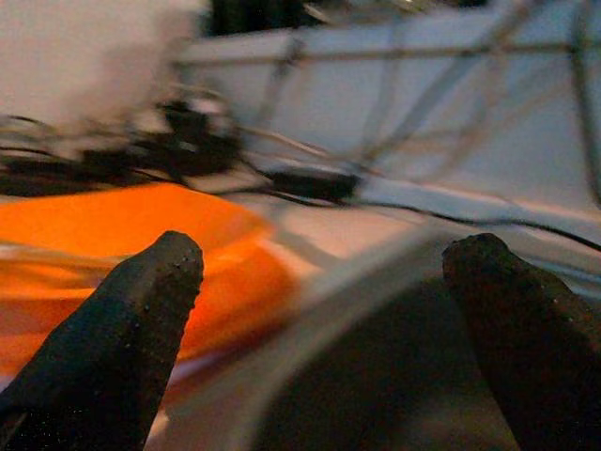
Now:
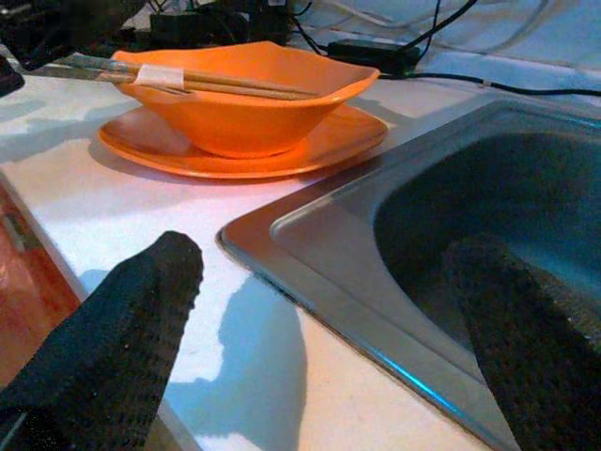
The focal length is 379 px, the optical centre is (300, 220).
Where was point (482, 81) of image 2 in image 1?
[419, 210]
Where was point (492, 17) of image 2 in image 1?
[421, 150]
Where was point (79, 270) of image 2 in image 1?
out of view
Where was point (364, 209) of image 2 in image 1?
[237, 420]
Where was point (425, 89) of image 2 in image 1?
[361, 220]
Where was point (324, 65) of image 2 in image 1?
[225, 214]
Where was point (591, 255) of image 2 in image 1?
hidden
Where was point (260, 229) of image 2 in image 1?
out of view
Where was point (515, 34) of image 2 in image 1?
[445, 166]
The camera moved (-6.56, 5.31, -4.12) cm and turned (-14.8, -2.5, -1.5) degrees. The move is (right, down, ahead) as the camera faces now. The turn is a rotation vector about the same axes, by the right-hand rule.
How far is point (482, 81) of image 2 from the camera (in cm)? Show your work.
Same point in image 1: (419, 210)
Lens distortion: small
Without the rotation = (419, 210) rotated by (14.8, 2.5, 1.5) degrees = (444, 112)
Disparity in x = 444 − 482 = -38 px
Pixels from centre = 444 − 300 = 144 px
Depth = (focal length × move right − pixels from centre × move ahead) ÷ disparity = (379 × (-6.56) − 144 × (-4.12)) ÷ (-38) = (-2486.24 − (-593.28)) ÷ (-38) = -1892.96 ÷ (-38) = 49.8 cm
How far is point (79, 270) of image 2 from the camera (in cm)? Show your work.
Same point in image 1: out of view, so can't triangulate
Depth by eye ≈ 19.2 cm
